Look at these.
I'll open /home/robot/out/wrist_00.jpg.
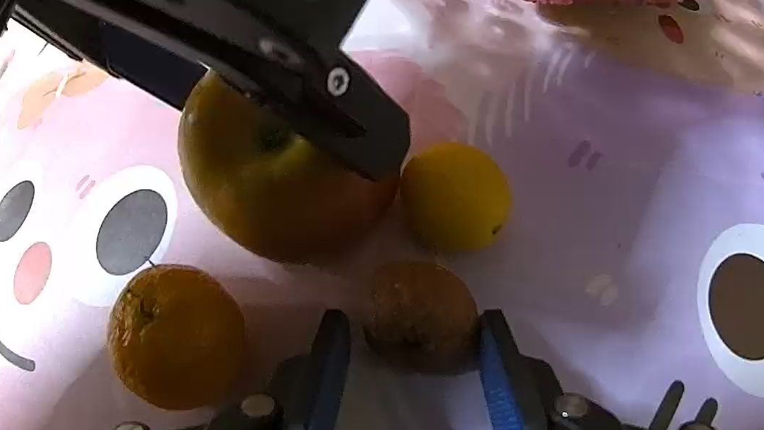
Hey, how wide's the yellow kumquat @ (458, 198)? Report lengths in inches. I'd put it at 1.3 inches.
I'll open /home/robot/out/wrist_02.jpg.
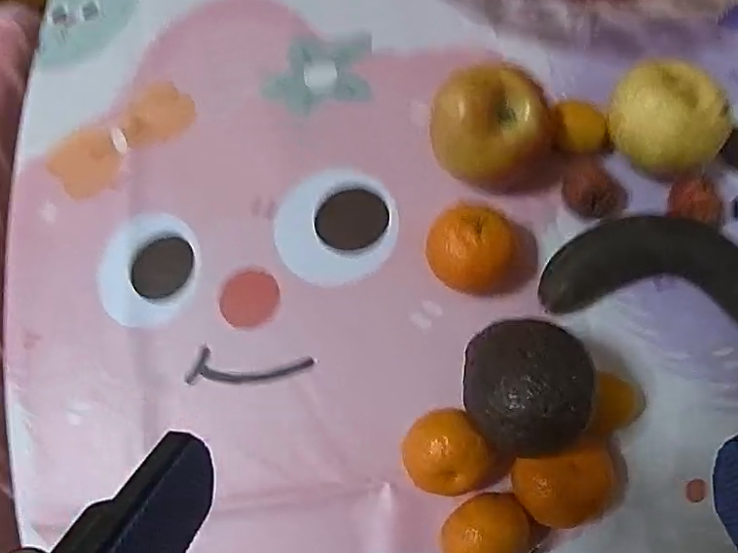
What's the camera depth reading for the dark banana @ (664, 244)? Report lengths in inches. Roughly 11.7 inches from the viewpoint.
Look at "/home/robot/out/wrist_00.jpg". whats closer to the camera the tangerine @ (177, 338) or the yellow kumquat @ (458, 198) The tangerine is closer to the camera.
